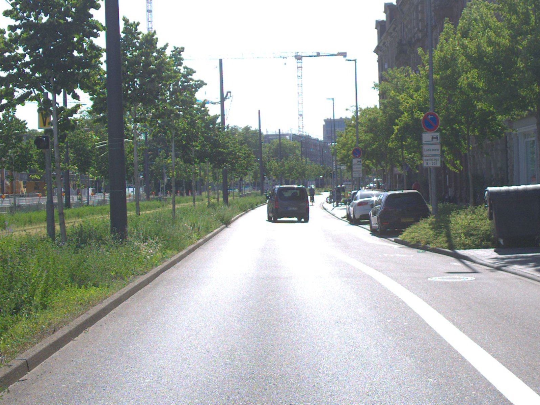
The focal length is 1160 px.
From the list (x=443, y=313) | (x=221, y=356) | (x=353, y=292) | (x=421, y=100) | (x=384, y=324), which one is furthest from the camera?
(x=421, y=100)

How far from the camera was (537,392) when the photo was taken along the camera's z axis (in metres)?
8.85

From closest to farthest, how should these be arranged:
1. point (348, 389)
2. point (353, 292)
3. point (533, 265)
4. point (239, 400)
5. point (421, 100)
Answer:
point (239, 400)
point (348, 389)
point (353, 292)
point (533, 265)
point (421, 100)

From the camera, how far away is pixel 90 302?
14304mm

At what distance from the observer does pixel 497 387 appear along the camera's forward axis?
8.91 m

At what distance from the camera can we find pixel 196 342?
460 inches

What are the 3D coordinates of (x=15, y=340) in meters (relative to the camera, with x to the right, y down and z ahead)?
(-2.29, 1.23, 10.40)

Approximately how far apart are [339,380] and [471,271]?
12.4 metres

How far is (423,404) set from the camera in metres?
8.28

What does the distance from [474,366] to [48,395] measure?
3.71 m

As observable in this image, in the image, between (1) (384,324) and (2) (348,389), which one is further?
(1) (384,324)

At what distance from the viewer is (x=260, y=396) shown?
863cm

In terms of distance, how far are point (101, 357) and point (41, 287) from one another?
131 inches

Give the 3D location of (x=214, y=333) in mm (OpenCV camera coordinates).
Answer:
(-587, 1385, 12328)

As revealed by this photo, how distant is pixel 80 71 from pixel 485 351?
32.8 feet

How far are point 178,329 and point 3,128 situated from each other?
37.8m

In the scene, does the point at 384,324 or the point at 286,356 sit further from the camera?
the point at 384,324

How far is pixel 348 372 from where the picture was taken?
9.90 meters

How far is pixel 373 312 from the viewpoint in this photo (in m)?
14.3

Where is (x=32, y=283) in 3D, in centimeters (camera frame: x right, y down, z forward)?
(-264, 90, 1289)

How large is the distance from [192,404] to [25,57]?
12.0 meters

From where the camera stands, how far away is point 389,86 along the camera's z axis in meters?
58.7

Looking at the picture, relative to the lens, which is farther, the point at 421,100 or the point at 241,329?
the point at 421,100
